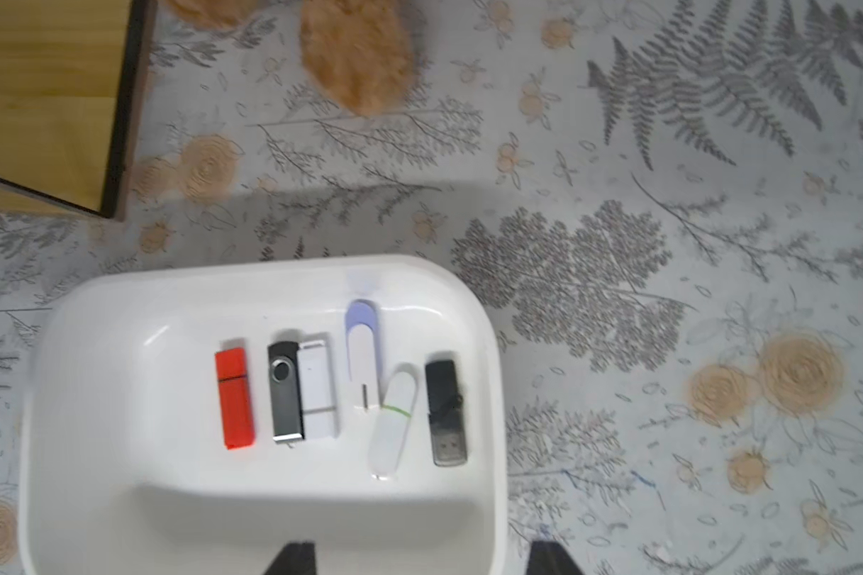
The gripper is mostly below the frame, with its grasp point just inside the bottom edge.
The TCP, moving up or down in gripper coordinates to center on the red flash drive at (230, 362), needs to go 79mm down.
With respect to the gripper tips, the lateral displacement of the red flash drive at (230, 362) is 119mm to the left.
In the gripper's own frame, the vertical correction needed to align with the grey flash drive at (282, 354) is 70mm down.
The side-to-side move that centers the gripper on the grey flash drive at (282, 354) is 85mm to the left.
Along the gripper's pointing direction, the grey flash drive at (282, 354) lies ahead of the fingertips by 180mm.
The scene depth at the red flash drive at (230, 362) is 296mm.
